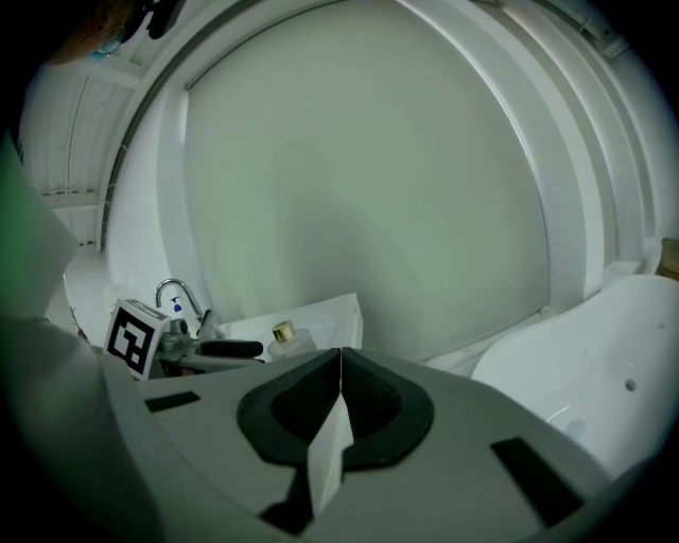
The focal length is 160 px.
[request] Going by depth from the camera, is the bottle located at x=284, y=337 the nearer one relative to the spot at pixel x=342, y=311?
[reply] Yes
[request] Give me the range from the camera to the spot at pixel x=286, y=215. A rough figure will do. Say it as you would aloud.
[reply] Twenty-one inches
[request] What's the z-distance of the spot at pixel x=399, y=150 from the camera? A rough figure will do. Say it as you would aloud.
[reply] Seventeen inches
